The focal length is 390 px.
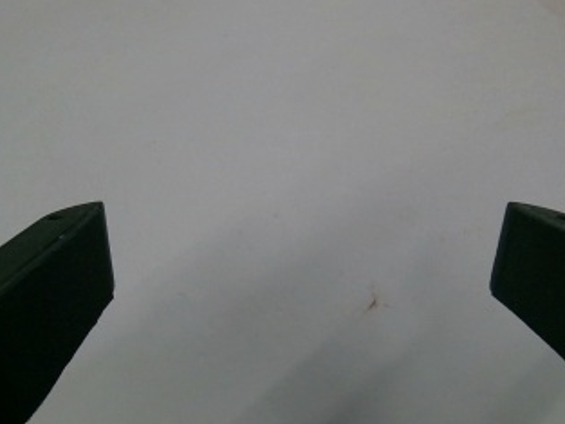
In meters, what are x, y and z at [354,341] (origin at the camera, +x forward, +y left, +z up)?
(0.142, -0.026, -0.047)

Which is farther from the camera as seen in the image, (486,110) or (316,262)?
(486,110)

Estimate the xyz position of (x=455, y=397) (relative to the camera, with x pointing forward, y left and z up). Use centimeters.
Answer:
(12.9, -5.7, -6.1)

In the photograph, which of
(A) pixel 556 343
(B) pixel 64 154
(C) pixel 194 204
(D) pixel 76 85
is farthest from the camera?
(D) pixel 76 85

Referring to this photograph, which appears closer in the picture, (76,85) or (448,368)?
(448,368)

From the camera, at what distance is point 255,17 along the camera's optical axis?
0.252 meters

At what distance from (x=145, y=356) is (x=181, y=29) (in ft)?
0.677

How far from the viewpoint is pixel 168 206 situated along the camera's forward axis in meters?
0.185

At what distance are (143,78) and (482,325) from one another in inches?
8.67

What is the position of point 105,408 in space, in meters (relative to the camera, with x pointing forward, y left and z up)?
(0.142, 0.066, -0.073)

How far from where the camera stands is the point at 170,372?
146mm

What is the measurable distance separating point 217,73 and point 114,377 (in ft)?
0.553

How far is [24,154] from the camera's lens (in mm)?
218

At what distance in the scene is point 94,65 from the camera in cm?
25.0

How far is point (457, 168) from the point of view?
0.173 metres

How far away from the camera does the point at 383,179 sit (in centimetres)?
17.6

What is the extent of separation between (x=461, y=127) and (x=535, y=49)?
0.066 meters

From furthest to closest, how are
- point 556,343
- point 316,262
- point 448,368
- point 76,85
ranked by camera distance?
point 76,85 > point 316,262 > point 448,368 > point 556,343

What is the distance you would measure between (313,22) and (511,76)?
116mm

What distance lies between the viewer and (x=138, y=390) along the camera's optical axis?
0.144 m

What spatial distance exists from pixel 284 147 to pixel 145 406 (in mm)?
126

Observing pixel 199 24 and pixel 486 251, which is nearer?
pixel 486 251

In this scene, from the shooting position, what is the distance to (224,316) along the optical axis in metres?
0.154
